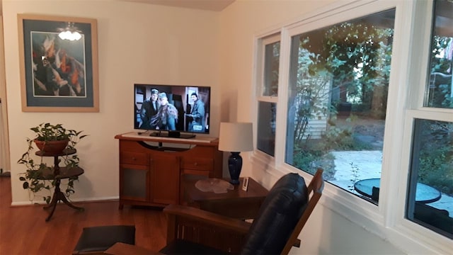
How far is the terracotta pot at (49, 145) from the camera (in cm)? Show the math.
Endpoints: (33, 142), (68, 142)
Real size ≈ 35.4 cm
Size in the image = 68 - 33 = 35 px
Focal length ≈ 320 px
Distance from the camera = focal length × real size / size in the image = 320 × 35.4 / 35 = 323.7 cm
